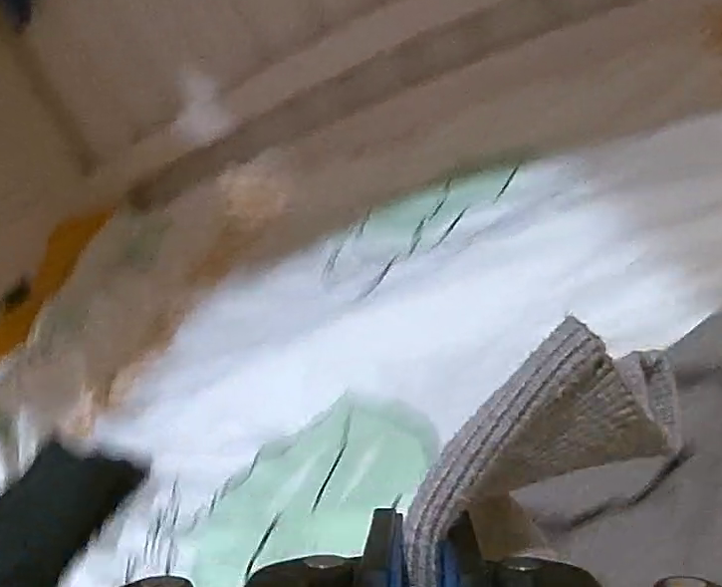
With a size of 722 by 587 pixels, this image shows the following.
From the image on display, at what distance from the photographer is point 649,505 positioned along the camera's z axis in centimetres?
33.3

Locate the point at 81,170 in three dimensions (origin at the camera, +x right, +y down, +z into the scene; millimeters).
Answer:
(-598, -268, 1496)

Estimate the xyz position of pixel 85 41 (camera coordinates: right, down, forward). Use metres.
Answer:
(-0.554, -0.508, 1.355)

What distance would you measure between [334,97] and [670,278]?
85.0 cm

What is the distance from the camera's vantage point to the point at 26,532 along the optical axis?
642 mm

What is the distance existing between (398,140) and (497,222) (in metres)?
0.470

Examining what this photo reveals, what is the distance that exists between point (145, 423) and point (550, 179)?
0.504m

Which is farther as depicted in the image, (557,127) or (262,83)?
(262,83)

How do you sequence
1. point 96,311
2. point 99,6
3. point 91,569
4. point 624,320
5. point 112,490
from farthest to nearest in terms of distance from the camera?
point 99,6 > point 96,311 > point 112,490 > point 91,569 > point 624,320

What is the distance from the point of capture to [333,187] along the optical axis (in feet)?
3.788

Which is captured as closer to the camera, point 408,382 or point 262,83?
point 408,382

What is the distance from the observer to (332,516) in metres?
0.480

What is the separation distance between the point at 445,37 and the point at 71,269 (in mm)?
780

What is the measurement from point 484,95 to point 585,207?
0.499m

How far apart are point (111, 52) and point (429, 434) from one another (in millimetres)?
1146

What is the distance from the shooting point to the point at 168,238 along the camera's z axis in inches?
50.40

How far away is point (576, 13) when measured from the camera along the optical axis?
3.388 feet

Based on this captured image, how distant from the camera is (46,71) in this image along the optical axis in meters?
1.422

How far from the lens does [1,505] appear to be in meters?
0.700

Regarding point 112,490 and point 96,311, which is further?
point 96,311

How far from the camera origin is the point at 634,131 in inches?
29.33

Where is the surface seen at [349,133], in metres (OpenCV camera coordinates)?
(-0.022, -0.268, 1.221)

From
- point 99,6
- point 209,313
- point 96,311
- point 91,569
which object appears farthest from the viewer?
point 99,6
